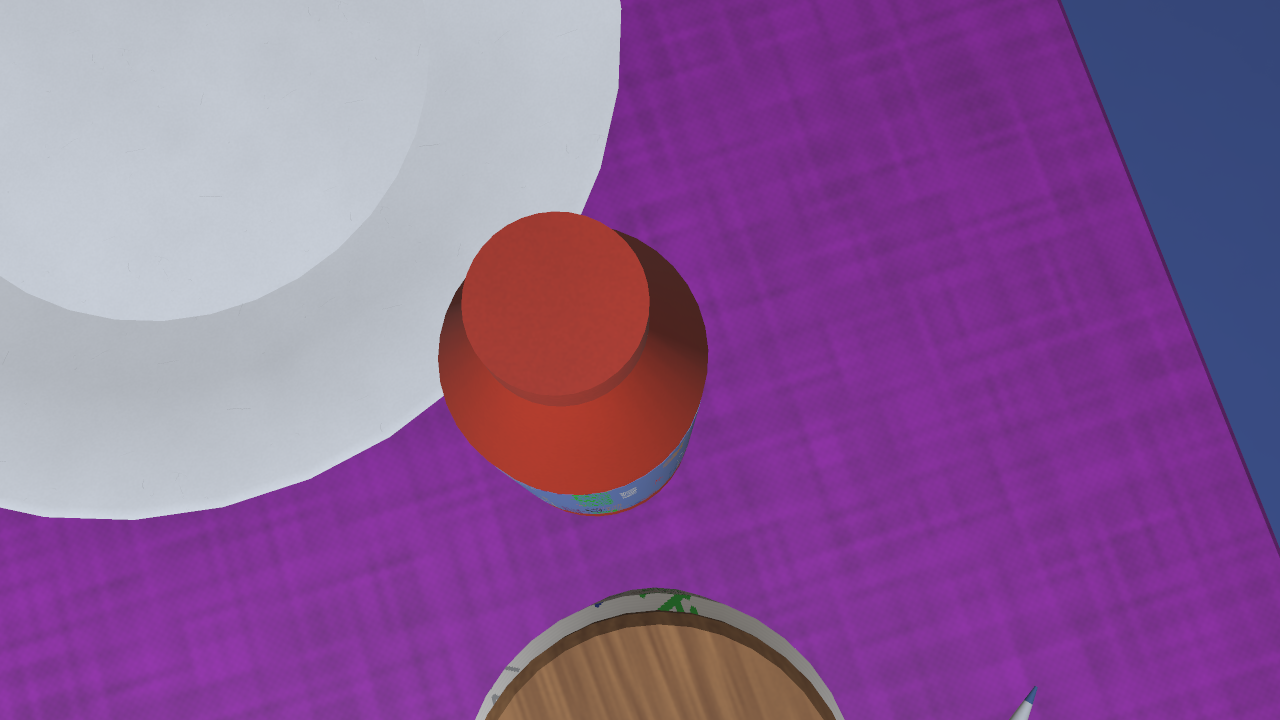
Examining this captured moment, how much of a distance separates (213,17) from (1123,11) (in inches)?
44.44

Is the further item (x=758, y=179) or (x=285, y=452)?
(x=758, y=179)

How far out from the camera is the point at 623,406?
0.225 meters

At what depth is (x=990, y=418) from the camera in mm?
357

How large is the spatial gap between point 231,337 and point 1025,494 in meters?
0.226

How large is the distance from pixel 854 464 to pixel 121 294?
0.698 feet

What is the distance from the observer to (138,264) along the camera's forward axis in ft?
1.187

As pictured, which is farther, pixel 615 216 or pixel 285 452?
pixel 615 216

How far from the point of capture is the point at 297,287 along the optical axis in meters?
0.360

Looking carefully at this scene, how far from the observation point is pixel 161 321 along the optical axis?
1.178 ft

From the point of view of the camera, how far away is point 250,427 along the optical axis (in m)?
0.341

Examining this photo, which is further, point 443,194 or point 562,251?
point 443,194

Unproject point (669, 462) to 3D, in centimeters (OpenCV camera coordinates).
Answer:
(0.7, 2.3, 28.1)

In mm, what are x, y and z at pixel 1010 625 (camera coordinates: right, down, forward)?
(101, 73, 347)

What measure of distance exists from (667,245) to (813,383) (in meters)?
0.058

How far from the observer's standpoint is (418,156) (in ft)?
1.199

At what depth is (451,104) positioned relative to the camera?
367 mm

